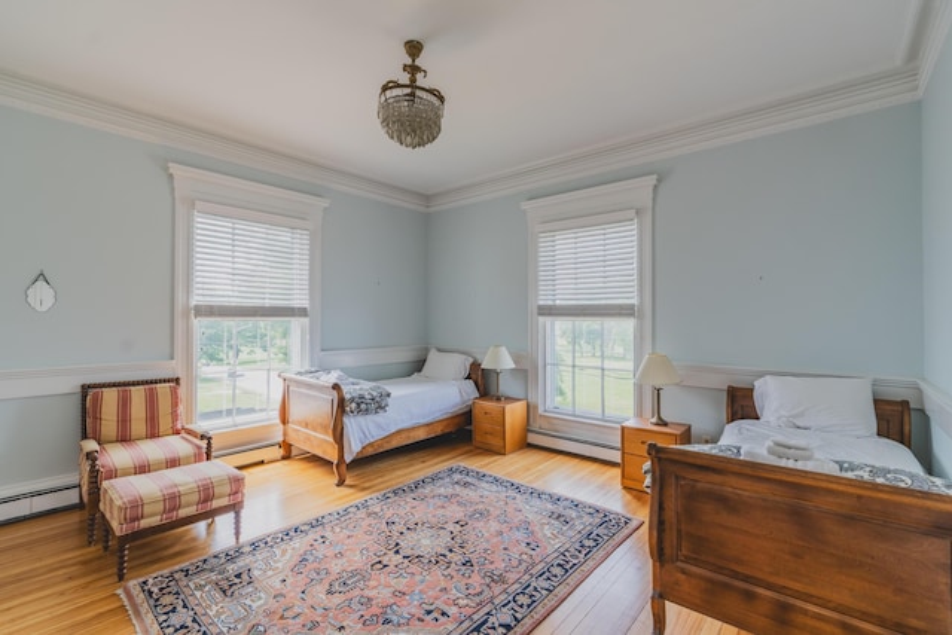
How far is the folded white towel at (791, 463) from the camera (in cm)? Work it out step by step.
Edge pixels: (741, 453), (839, 469)
Physical size ≈ 38.8 cm
Size in the image = √((839 - 741)² + (469 - 453)²) = 99 px
Focal length ≈ 450 px
Depth = focal length × physical size / size in the image = 450 × 38.8 / 99 = 176.4 cm
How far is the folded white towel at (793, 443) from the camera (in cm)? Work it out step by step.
Edge pixels: (770, 440), (809, 448)
Physical size ≈ 17.1 cm
Size in the image = √((809 - 770)² + (448 - 440)²) = 40 px
Depth = focal length × physical size / size in the image = 450 × 17.1 / 40 = 192.4 cm
